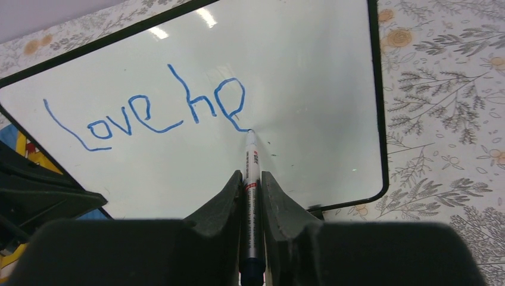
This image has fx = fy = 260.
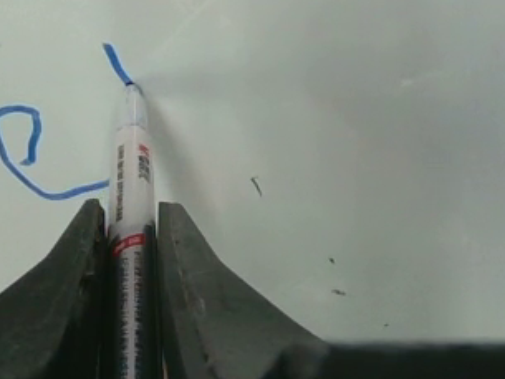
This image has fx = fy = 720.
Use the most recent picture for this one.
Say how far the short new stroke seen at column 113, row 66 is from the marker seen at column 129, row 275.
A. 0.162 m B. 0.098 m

B. 0.098 m

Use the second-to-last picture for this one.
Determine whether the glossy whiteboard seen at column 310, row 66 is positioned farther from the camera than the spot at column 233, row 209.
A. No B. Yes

B. Yes

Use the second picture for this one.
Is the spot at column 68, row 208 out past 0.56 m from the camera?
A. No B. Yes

A. No

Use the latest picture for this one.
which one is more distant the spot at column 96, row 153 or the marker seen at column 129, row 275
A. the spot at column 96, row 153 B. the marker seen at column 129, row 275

A. the spot at column 96, row 153

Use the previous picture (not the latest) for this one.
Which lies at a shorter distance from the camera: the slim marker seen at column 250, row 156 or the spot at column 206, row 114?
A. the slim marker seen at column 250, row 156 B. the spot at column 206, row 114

A. the slim marker seen at column 250, row 156

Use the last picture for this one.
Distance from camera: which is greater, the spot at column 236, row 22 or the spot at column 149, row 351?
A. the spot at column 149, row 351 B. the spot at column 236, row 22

B. the spot at column 236, row 22

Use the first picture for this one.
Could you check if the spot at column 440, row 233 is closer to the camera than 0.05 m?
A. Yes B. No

A. Yes

